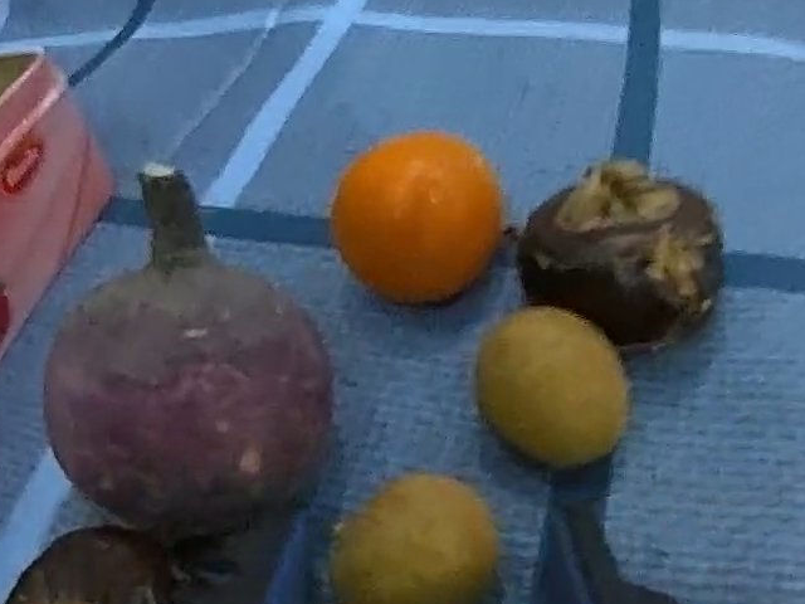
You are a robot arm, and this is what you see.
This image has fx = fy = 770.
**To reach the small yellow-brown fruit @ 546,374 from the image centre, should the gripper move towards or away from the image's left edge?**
away from

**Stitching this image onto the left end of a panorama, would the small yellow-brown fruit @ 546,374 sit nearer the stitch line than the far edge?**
yes

